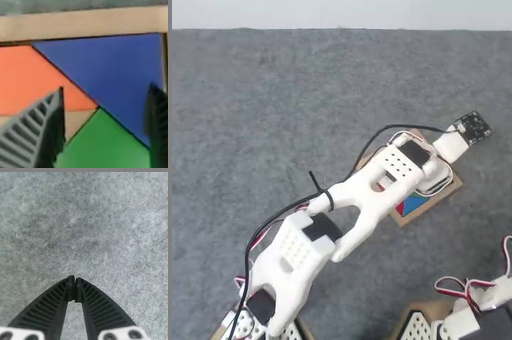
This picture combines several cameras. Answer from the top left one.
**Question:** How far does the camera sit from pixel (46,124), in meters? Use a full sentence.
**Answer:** Relative to the camera, pixel (46,124) sits at a depth of 0.106 m.

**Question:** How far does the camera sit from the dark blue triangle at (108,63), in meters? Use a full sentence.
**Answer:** Relative to the camera, the dark blue triangle at (108,63) sits at a depth of 0.134 m.

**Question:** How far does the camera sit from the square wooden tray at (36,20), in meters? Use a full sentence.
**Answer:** Relative to the camera, the square wooden tray at (36,20) sits at a depth of 0.135 m.

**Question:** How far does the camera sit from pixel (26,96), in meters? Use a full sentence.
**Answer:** Relative to the camera, pixel (26,96) sits at a depth of 0.136 m.

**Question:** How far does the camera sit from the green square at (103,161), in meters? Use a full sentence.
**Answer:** Relative to the camera, the green square at (103,161) sits at a depth of 0.137 m.

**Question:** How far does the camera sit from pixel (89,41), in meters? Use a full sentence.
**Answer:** Relative to the camera, pixel (89,41) sits at a depth of 0.133 m.

